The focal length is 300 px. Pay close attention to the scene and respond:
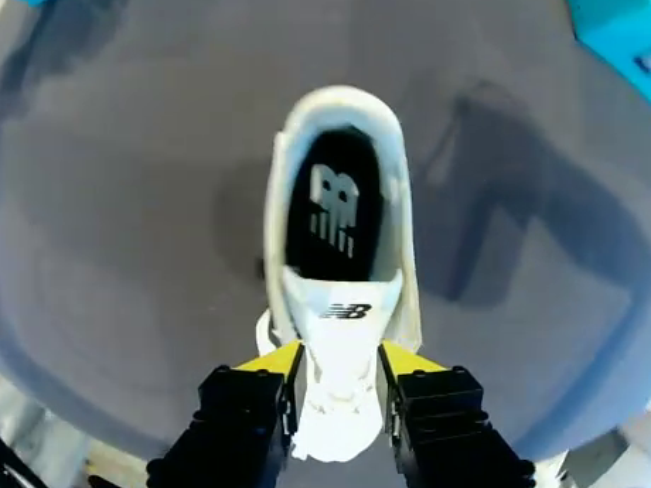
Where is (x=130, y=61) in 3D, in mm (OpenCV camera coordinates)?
(-189, -170, 198)

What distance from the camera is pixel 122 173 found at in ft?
0.717

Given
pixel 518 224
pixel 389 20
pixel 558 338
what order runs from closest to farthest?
pixel 389 20
pixel 518 224
pixel 558 338

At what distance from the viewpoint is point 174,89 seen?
20.8 centimetres

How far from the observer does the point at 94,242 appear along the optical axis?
0.228 m

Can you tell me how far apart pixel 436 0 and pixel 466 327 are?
1.046 feet

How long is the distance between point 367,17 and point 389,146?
6.81 inches

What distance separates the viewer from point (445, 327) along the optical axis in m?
0.254

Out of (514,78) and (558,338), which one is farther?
(558,338)

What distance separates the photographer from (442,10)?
20.0 centimetres

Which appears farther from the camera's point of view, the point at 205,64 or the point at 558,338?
the point at 558,338

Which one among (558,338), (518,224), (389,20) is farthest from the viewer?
(558,338)

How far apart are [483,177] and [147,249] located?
30.3cm

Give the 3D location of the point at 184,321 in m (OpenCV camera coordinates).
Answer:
(-0.129, 0.071, 0.245)

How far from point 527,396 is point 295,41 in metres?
0.467

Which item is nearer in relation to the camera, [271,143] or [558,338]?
[271,143]

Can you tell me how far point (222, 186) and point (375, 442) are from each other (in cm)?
30.3

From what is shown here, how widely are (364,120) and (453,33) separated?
19.7cm

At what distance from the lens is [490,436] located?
0.200 feet

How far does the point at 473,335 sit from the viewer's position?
0.845 feet

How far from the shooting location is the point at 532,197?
0.772 ft

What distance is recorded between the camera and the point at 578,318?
0.264m

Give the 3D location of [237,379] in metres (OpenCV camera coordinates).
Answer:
(-0.030, 0.045, 0.089)
